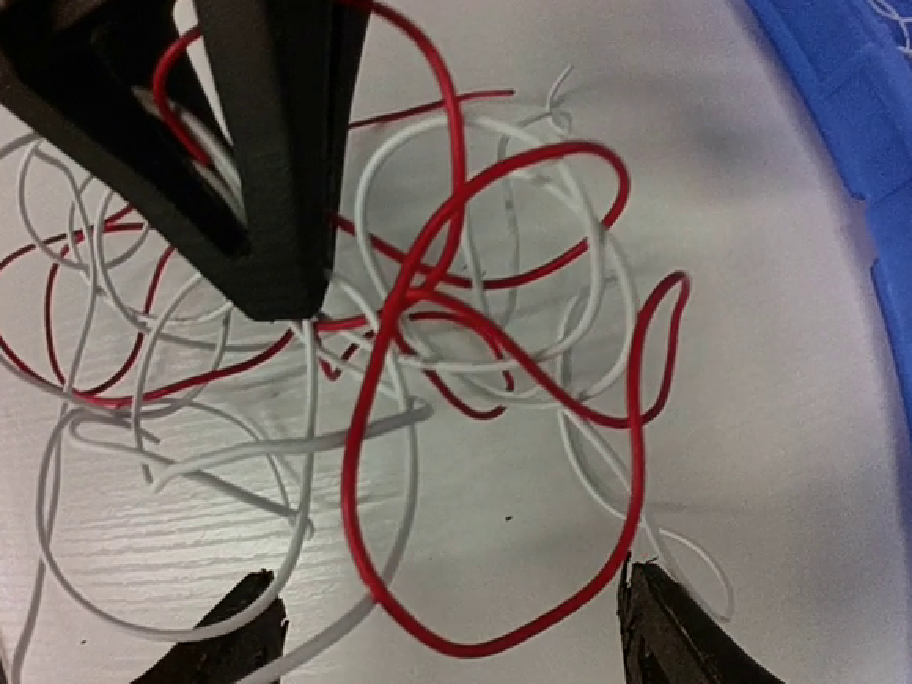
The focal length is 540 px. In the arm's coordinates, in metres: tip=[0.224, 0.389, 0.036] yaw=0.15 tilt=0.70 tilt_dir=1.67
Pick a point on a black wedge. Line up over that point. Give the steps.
Black wedge: pixel (269, 154)
Spot straight below the gripper: (444, 563)
Offset right in the picture ≈ -0.024 m
Offset up in the picture ≈ 0.065 m
Picture right, in the arm's axes = (cos(yaw), sin(yaw)) = (cos(0.15), sin(0.15)) = (0.989, 0.149)
Picture up, in the arm's axes = (-sin(yaw), cos(yaw)) = (-0.149, 0.989)
Move = offset right × picture right + offset up × picture up = -0.024 × (0.989, 0.149) + 0.065 × (-0.149, 0.989) = (-0.033, 0.061) m
New position = tip + move = (0.224, 0.389) + (-0.033, 0.061) = (0.191, 0.450) m
Length of the move = √((-0.033)² + 0.061²) = 0.069 m
Lined up already (within 0.02 m)? 0.069 ≥ 0.02, so no
